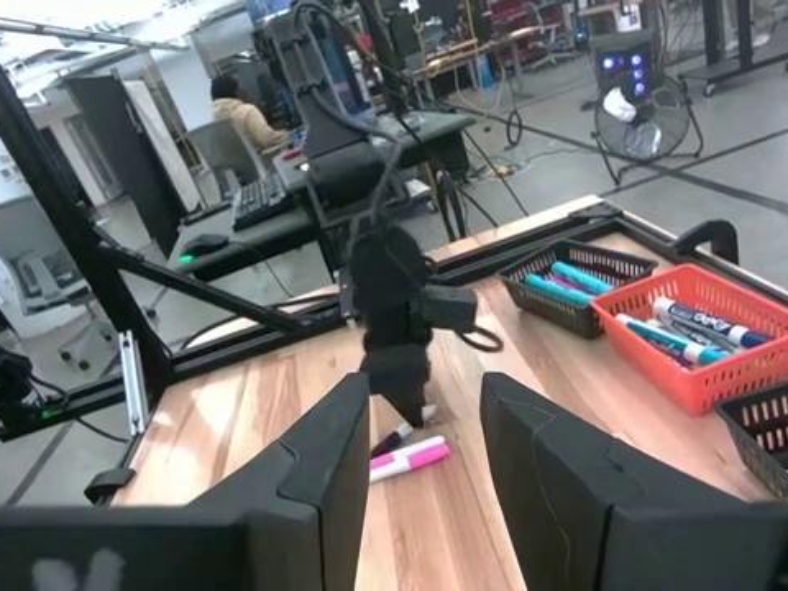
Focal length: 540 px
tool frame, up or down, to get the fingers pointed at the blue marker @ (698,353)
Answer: Down.
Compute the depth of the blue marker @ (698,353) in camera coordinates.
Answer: About 18.0 inches.
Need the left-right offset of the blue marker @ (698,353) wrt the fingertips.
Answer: Right: 10.6 inches.
